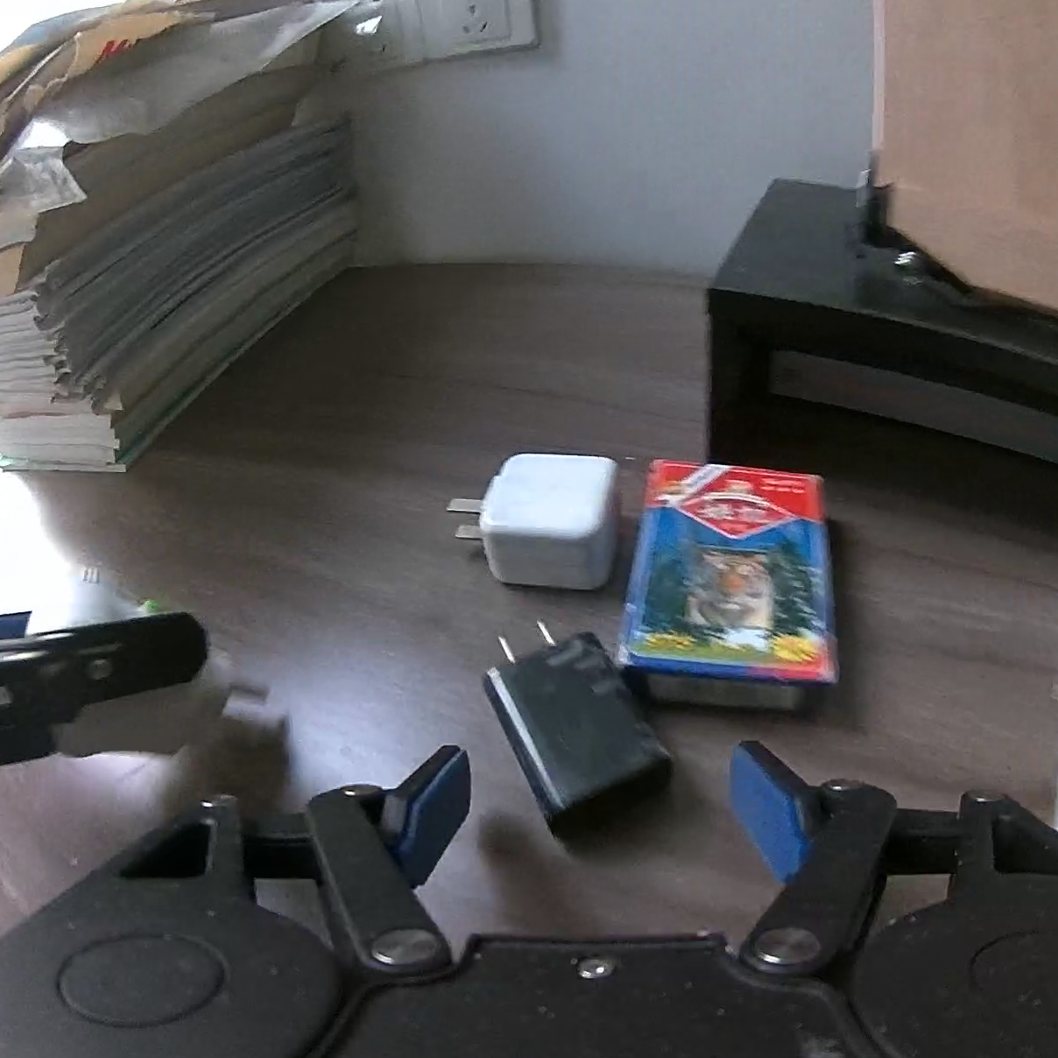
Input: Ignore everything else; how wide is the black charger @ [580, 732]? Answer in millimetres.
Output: Approx. 33 millimetres
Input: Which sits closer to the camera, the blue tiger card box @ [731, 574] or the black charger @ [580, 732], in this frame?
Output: The black charger
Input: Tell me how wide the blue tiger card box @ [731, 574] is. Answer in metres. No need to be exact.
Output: Approx. 0.06 metres
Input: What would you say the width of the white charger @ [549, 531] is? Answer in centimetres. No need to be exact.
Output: Approx. 4 centimetres
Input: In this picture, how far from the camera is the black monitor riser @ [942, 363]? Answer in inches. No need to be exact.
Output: Approx. 7 inches
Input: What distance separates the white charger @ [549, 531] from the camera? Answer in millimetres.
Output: Approx. 197 millimetres
